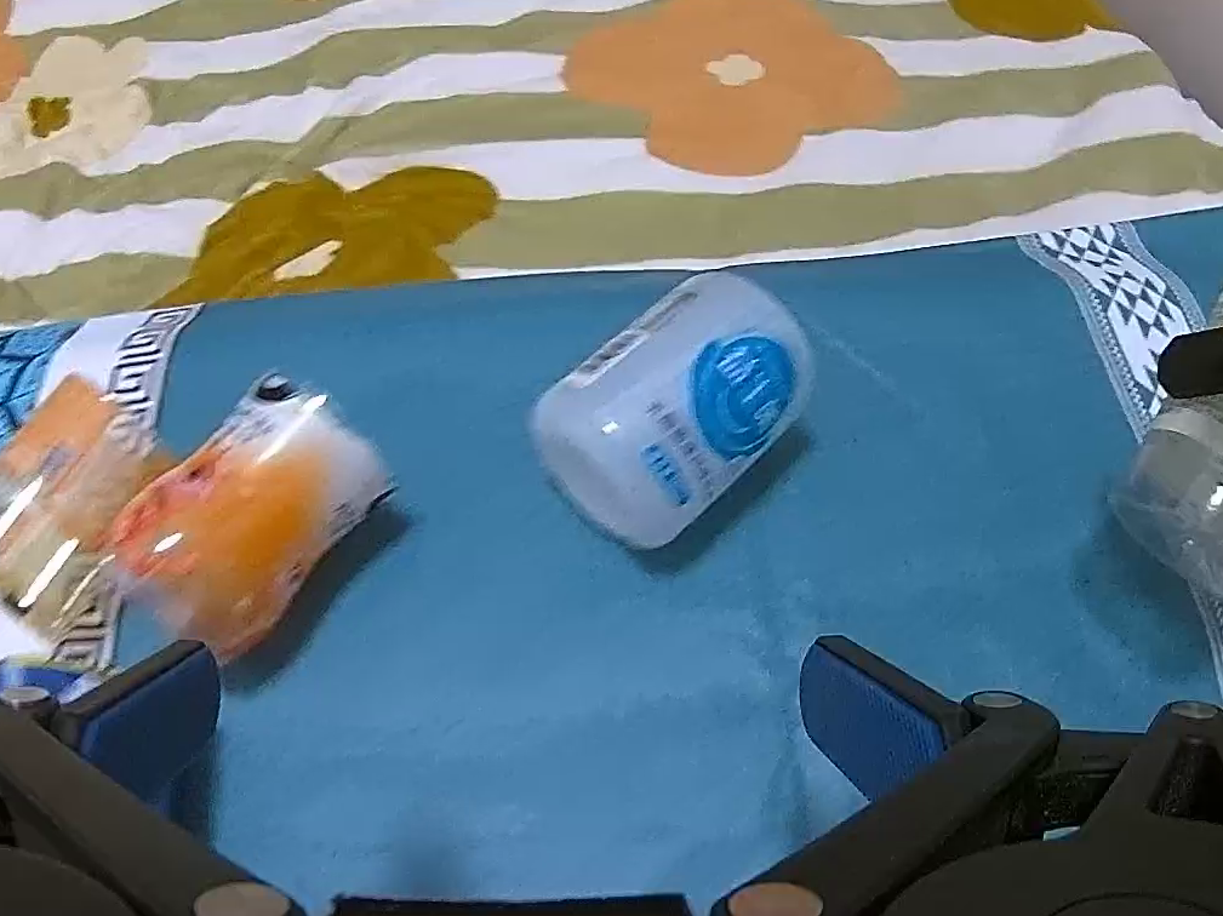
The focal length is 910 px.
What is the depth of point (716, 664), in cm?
27.0
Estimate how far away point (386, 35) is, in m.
0.795
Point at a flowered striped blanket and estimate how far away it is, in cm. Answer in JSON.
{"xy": [692, 51], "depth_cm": 73.7}
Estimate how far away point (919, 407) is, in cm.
31.1
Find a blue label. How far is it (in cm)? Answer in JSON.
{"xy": [739, 379], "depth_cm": 25.9}
